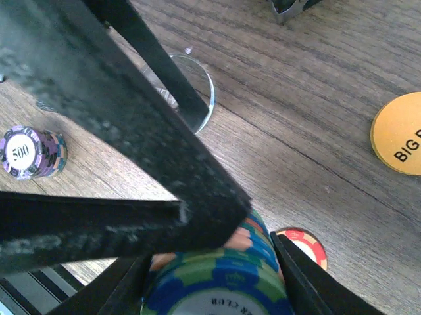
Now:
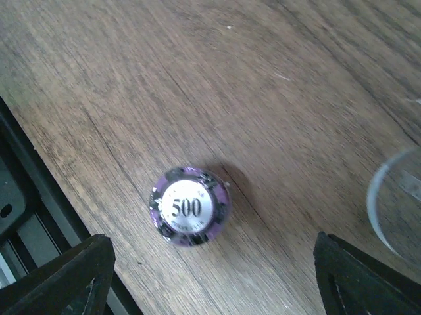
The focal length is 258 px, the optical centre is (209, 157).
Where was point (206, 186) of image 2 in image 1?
[27, 134]
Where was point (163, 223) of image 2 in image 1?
[11, 167]
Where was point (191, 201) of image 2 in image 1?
[22, 147]
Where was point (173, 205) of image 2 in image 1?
[13, 153]
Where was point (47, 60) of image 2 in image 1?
out of view
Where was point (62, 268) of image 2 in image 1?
on the gripper
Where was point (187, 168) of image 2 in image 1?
[14, 128]
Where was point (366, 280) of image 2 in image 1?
on the gripper
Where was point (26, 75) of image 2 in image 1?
out of view
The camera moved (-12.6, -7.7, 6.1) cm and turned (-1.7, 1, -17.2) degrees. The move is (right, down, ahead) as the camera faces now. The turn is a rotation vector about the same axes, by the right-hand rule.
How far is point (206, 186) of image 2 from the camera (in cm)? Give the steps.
Same point in image 1: (27, 134)
Lens distortion: small
Without the rotation = (27, 134) rotated by (1.7, -1, 17.2) degrees = (36, 72)
Parallax in x = 36 - 206 = -170 px
Pixels from centre = 36 - 209 = -173 px
Depth = (focal length × move right - pixels from centre × move ahead) / parallax = (258 × (-12.6) - (-173) × 6.1) / (-170) = (-3250.8 - (-1055.3)) / (-170) = -2195.5 / (-170) = 12.9 cm
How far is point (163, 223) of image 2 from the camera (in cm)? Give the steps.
Same point in image 1: (11, 167)
Lens distortion: small
Without the rotation = (11, 167) rotated by (1.7, -1, 17.2) degrees = (10, 99)
Parallax in x = 10 - 163 = -153 px
Pixels from centre = 10 - 209 = -199 px
Depth = (focal length × move right - pixels from centre × move ahead) / parallax = (258 × (-12.6) - (-199) × 6.1) / (-153) = (-3250.8 - (-1213.9)) / (-153) = -2036.9 / (-153) = 13.3 cm
